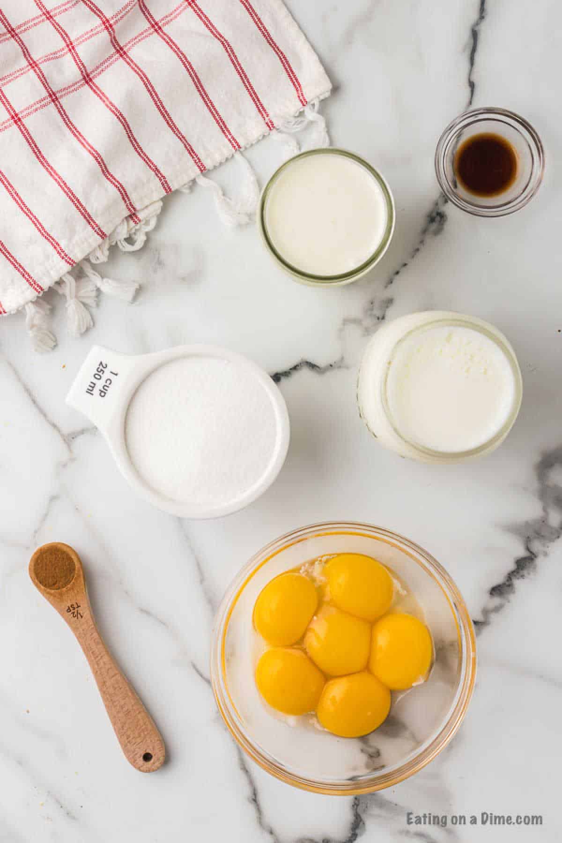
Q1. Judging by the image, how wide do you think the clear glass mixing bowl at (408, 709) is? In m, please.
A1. Around 0.151 m

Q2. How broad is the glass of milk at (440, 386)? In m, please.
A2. Around 0.086 m

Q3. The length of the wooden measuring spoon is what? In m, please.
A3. Around 0.146 m

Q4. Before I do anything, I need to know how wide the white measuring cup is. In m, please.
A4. Around 0.087 m

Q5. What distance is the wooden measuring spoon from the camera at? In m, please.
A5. Around 0.590 m

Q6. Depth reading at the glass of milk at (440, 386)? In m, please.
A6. Around 0.535 m

